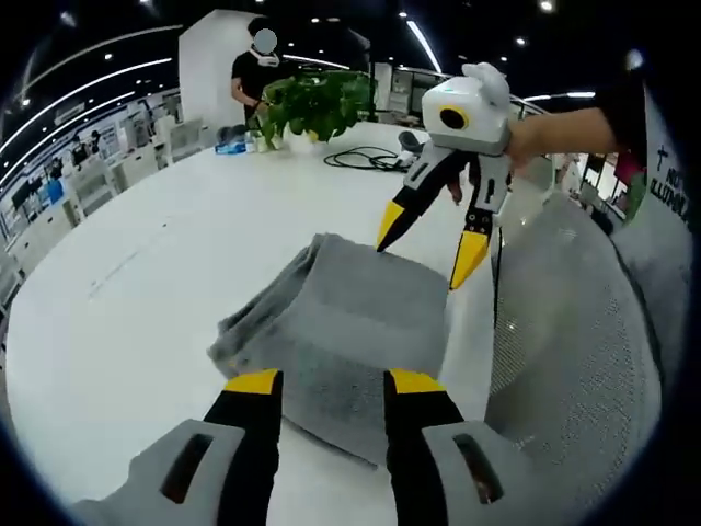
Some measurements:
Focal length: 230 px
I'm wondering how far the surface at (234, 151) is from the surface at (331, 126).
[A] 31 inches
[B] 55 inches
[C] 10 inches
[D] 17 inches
D

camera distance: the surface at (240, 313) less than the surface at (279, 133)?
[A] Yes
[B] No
A

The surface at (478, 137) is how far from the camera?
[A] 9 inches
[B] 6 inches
B

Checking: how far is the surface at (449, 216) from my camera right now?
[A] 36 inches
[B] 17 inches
B

